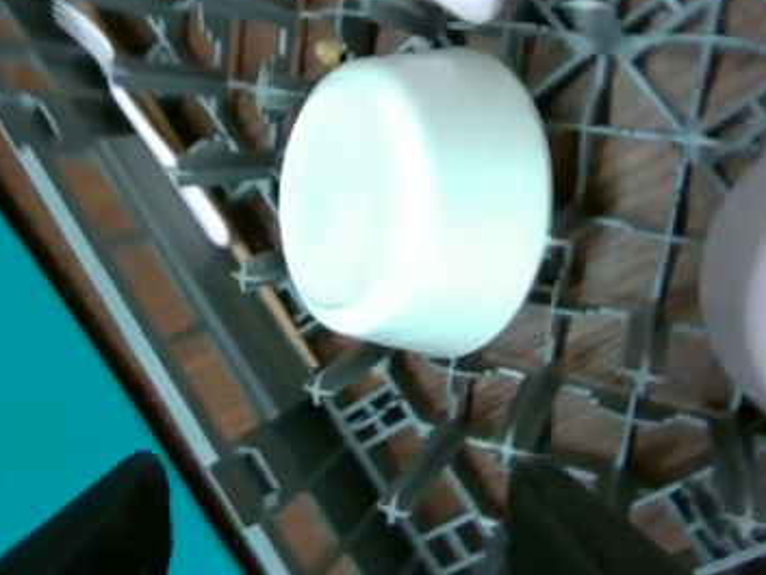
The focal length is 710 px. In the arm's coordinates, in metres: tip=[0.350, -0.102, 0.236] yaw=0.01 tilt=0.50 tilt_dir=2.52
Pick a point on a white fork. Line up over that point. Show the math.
White fork: at (74, 20)
Where the gripper would land: (525, 281)
Gap right in the image ≈ -0.242 m
Gap up in the image ≈ 0.105 m
Image right, in the arm's axes = (cos(yaw), sin(yaw)) = (cos(0.01), sin(0.01)) = (1.000, 0.010)
Image up, in the arm's axes = (-sin(yaw), cos(yaw)) = (-0.010, 1.000)
Move = gap right × image right + gap up × image up = -0.242 × (1.000, 0.010) + 0.105 × (-0.010, 1.000) = (-0.243, 0.103) m
New position = tip + move = (0.350, -0.102) + (-0.243, 0.103) = (0.107, 0.001) m
Length of the move = √((-0.243)² + 0.103²) = 0.264 m
Lined up before moving (within 0.02 m)? 0.264 ≥ 0.02, so no
